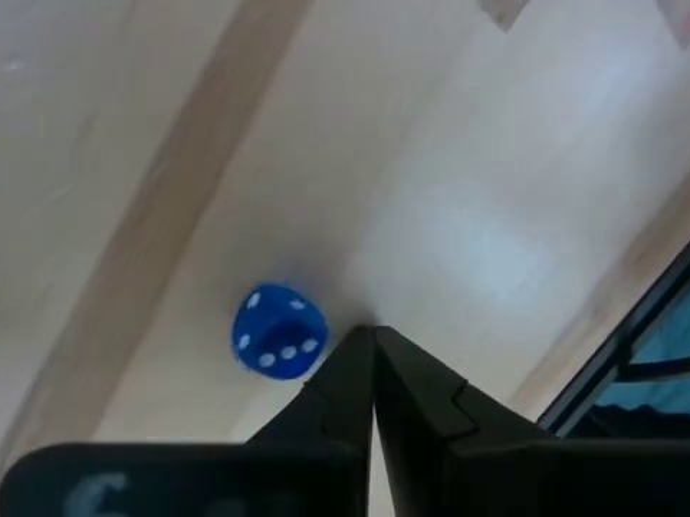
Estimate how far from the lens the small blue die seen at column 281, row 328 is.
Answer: approximately 3.5 inches
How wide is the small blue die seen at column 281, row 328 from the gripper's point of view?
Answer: approximately 0.7 inches
